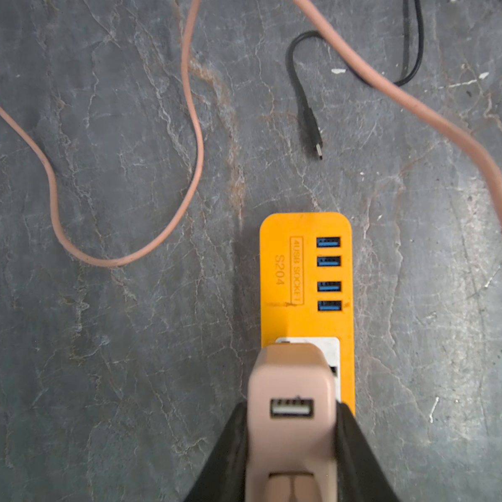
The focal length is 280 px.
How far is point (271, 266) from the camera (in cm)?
14.8
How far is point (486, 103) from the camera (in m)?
0.17
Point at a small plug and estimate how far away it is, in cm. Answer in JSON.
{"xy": [313, 133], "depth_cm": 16.9}
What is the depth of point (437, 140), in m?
0.17
